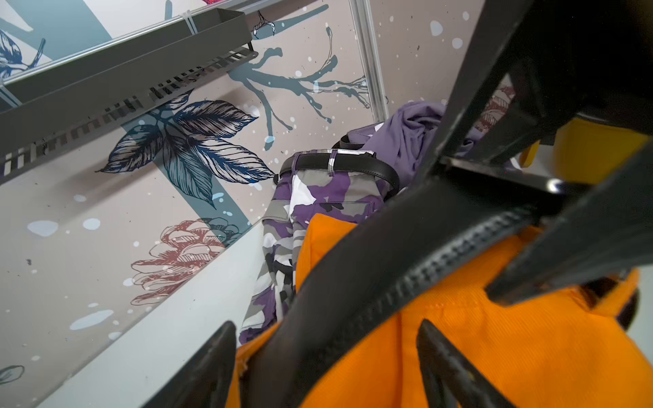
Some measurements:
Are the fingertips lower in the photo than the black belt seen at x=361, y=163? yes
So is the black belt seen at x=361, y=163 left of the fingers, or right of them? right
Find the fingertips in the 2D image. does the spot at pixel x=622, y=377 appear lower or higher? lower
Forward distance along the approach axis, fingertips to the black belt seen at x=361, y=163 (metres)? 0.359 m
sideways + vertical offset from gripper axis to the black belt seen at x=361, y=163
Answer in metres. 0.070 m right / 0.053 m down
